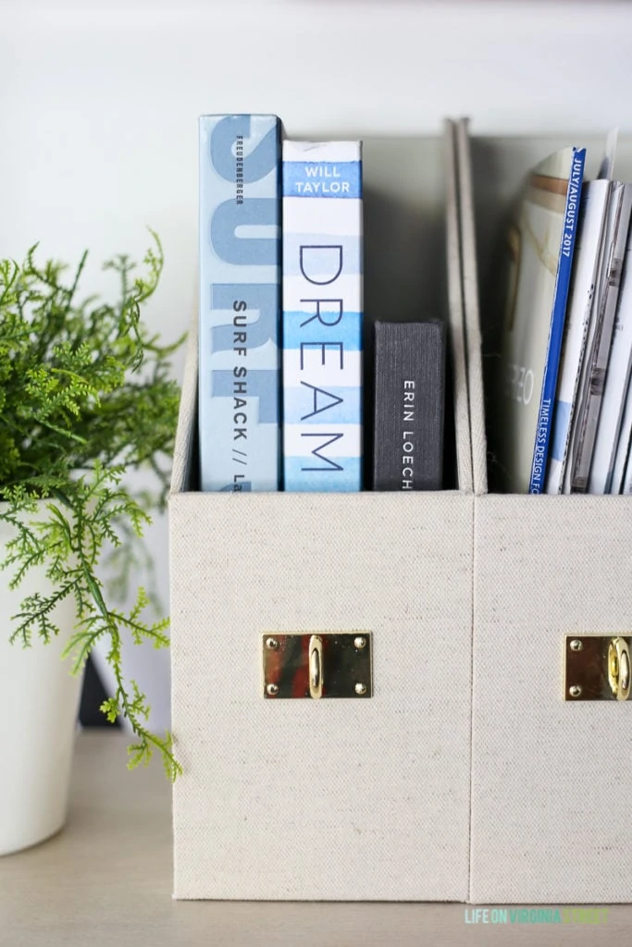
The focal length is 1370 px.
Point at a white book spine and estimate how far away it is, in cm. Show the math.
Pixel: (322, 317)
Edges: (322, 144), (322, 490)
Size in the image = 490 - 144 = 346 px
Real size ≈ 14.2 cm
Distance = focal length · real size / size in the image = 1370 · 14.2 / 346 = 56.2 cm
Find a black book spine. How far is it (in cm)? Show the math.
Pixel: (409, 405)
Edges: (407, 488), (409, 322)
Size in the image = √((409 - 407)² + (488 - 322)²) = 166 px
Real size ≈ 6.9 cm
Distance = focal length · real size / size in the image = 1370 · 6.9 / 166 = 56.9 cm
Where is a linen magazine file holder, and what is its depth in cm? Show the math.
Pixel: (328, 579)
Edges: (294, 897), (391, 141)
Size in the image = √((391 - 294)² + (897 - 141)²) = 762 px
Real size ≈ 31.1 cm
Distance = focal length · real size / size in the image = 1370 · 31.1 / 762 = 55.9 cm
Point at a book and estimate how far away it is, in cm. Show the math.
Pixel: (238, 302)
Edges: (238, 489), (241, 115)
Size in the image = √((241 - 238)² + (489 - 115)²) = 374 px
Real size ≈ 15.4 cm
Distance = focal length · real size / size in the image = 1370 · 15.4 / 374 = 56.4 cm
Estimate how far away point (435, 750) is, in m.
0.56
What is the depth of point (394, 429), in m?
0.57
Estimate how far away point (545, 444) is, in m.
0.58
